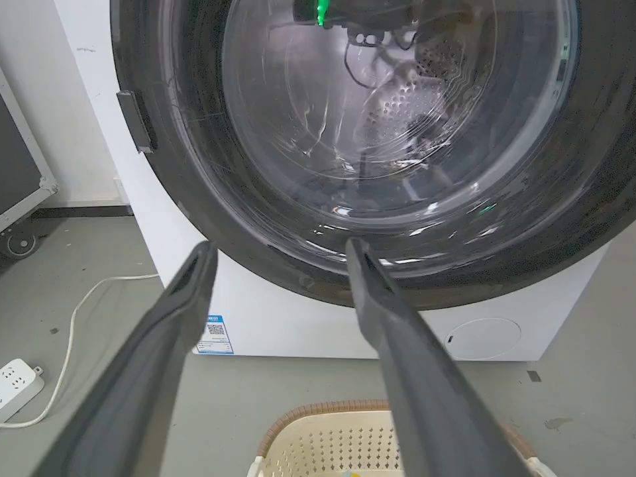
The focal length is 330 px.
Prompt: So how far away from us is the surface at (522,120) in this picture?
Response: 341 mm.

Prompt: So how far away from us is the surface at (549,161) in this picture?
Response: 329 mm.

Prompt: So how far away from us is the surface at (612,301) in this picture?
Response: 699 mm.

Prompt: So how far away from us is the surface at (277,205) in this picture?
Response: 378 mm.

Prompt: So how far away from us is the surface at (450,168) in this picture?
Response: 387 mm.

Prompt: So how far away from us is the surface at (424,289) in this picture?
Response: 384 mm.

